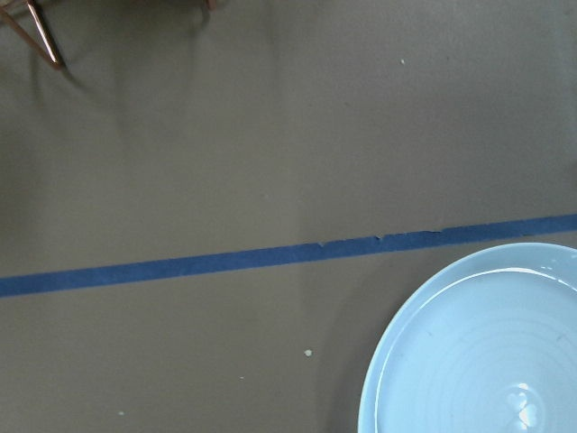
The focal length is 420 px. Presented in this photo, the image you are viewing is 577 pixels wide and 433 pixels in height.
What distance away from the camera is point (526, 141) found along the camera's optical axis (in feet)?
0.788

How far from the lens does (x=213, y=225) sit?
0.216m

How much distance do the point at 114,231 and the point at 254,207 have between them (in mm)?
71

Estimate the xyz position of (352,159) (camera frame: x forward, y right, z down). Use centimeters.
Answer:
(22.8, 3.4, -3.2)

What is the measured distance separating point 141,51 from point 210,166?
2.79 inches

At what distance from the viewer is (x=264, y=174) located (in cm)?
22.1

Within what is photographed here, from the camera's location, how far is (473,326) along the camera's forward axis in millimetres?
226

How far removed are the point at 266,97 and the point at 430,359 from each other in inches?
6.47

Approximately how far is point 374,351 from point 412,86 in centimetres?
14.7

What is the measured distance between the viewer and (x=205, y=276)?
0.213 m

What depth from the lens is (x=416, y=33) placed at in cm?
23.9

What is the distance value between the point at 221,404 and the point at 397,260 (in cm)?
11.7

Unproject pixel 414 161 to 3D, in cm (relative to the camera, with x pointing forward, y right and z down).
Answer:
(23.2, 6.9, -3.2)

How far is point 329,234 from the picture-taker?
223mm

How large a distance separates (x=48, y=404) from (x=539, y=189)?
0.924 ft

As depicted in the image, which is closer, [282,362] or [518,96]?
[282,362]

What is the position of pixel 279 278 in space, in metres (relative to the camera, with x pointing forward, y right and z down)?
(0.217, -0.005, 0.031)

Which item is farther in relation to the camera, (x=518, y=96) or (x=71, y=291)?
(x=518, y=96)

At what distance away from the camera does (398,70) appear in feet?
0.773

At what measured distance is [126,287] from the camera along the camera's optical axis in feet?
0.683
